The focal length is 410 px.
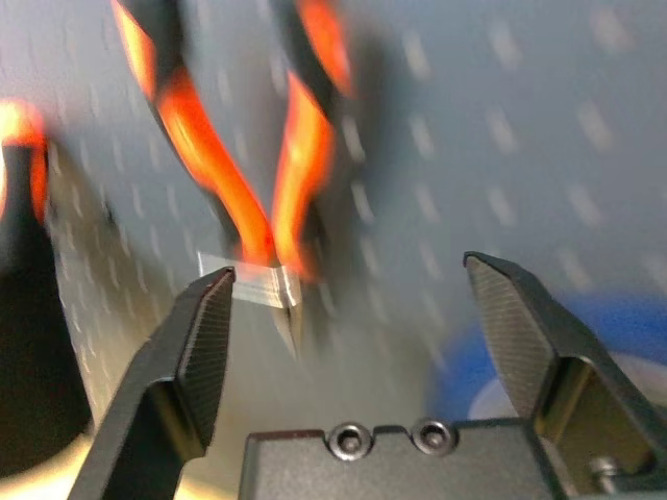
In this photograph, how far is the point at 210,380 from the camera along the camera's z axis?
0.096 meters

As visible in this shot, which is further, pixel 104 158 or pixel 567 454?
pixel 104 158

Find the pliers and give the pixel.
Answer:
(282,199)

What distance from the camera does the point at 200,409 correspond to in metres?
0.088

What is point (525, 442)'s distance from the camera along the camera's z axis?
0.203 feet

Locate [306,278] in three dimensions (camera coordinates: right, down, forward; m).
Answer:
(-0.011, 0.016, 0.221)

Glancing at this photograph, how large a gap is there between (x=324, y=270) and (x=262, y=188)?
0.053 meters

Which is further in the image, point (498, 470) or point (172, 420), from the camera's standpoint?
point (172, 420)

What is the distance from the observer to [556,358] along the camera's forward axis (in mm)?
78

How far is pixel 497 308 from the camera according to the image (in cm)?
10.7

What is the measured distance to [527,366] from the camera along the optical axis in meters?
0.089

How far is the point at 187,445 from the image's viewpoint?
8.8 cm

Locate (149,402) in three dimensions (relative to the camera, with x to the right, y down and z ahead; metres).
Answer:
(-0.033, 0.029, 0.076)

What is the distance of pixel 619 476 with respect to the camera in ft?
0.213

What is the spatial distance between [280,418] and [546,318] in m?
0.249

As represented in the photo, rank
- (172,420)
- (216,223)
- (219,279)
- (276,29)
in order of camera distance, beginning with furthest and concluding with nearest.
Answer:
1. (216,223)
2. (276,29)
3. (219,279)
4. (172,420)

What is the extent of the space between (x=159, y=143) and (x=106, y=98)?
0.109 ft

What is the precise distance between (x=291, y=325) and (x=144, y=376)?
167mm
